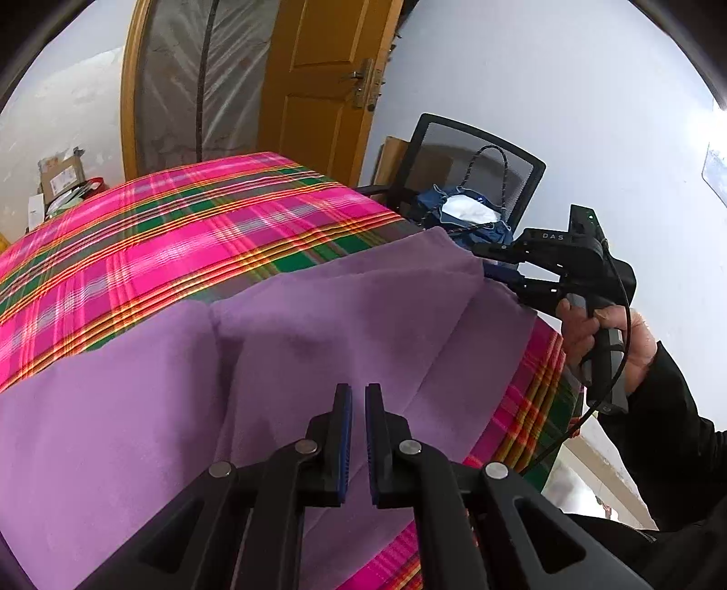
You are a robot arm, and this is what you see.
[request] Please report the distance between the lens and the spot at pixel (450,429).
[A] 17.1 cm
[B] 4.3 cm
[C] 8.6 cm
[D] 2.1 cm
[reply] [A]
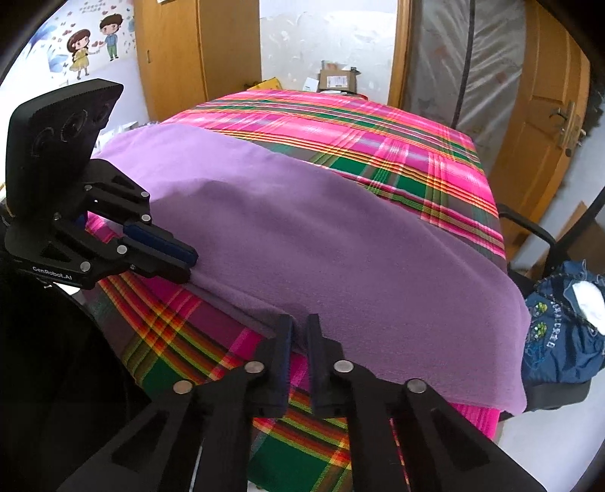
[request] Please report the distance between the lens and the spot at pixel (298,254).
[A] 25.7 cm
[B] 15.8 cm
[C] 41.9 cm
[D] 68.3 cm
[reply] [B]
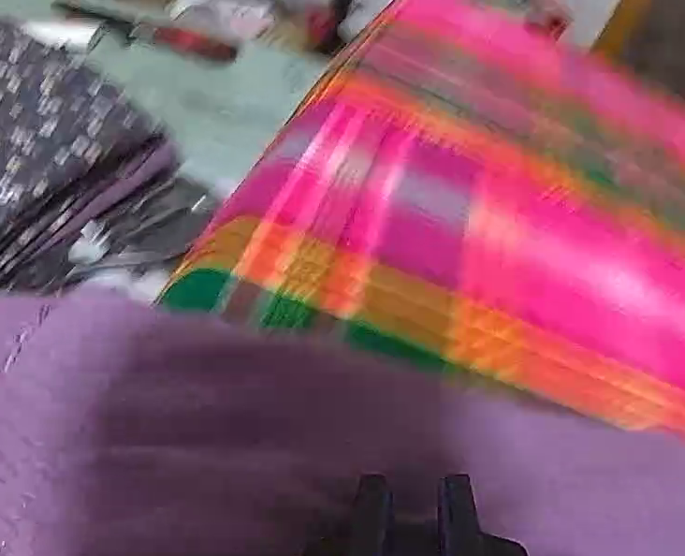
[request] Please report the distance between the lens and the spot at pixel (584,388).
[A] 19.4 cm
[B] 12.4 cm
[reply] [A]
